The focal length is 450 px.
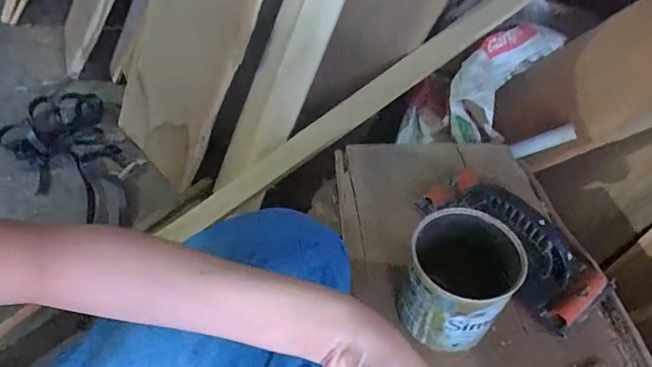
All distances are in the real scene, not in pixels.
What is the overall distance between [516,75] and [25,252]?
0.793 metres

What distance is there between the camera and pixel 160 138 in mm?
1062

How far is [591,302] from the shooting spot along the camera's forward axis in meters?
0.482

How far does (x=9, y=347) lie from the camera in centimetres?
71.9

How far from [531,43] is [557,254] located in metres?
0.405

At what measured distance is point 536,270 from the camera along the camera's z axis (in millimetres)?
498

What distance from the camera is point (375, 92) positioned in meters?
0.771

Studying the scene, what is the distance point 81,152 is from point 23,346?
505 millimetres

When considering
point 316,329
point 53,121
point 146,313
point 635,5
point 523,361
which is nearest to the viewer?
point 316,329

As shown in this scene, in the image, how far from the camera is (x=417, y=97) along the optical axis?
77.1cm

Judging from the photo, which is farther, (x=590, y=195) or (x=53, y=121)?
(x=53, y=121)

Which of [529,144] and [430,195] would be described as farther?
[529,144]

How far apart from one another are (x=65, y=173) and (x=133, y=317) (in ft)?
2.772

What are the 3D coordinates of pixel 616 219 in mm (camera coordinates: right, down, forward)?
(450, 56, 695)

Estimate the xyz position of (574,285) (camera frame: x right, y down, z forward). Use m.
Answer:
(0.272, 0.111, 0.490)

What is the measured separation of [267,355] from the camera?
0.389 meters

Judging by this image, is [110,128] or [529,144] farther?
[110,128]

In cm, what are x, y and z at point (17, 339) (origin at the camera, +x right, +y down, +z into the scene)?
(-49.8, 25.2, 72.3)

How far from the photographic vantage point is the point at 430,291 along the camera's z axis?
40.2 centimetres

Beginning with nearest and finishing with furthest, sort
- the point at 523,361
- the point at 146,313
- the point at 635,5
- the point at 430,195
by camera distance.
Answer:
1. the point at 146,313
2. the point at 523,361
3. the point at 430,195
4. the point at 635,5

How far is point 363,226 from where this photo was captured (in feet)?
1.873

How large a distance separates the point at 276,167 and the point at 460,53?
36.7cm

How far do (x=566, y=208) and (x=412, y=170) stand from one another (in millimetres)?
314
